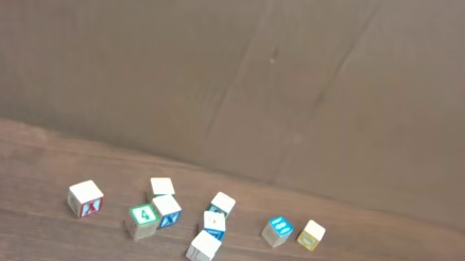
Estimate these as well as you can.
Question: After rotating the image a quarter turn to the right, would the pale wooden cube located at column 86, row 197 sit below or above the whitish cube located at column 204, row 246?
Answer: Above.

Question: To push the pale wooden cube located at column 86, row 197 toward the whitish cube located at column 204, row 246, should I put my hand on the left or right side of the pale wooden cube located at column 86, row 197, as seen from the camera?
Answer: Left.

